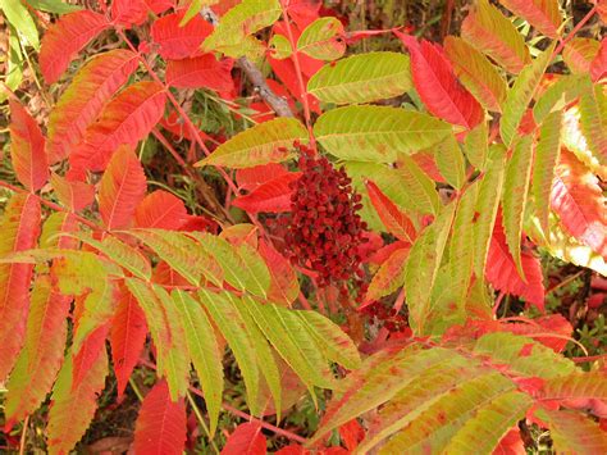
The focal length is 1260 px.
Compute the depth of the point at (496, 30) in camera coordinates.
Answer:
71.9 centimetres
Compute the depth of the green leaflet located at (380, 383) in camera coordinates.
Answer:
60.0 centimetres
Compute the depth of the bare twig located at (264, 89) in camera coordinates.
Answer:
90.5 centimetres
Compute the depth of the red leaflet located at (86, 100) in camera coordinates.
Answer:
76.2 centimetres
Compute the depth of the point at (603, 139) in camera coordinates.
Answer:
64.6 centimetres
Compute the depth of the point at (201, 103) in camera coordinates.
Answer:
114.3 centimetres
